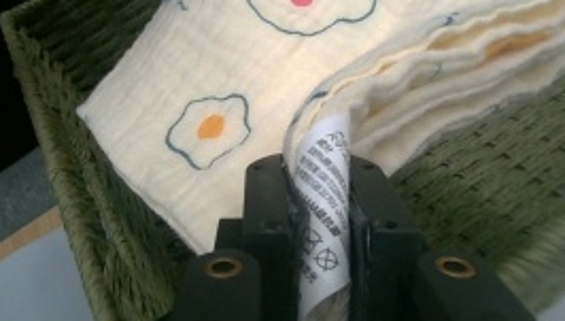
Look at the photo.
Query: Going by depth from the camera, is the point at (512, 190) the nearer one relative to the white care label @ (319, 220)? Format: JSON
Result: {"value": false}
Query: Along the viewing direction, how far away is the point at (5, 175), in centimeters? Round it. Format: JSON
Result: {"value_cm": 118}
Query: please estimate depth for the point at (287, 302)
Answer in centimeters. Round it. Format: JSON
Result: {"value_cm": 8}
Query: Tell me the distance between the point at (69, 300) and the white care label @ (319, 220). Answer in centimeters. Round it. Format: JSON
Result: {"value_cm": 24}
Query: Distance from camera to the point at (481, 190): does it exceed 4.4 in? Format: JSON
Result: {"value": true}
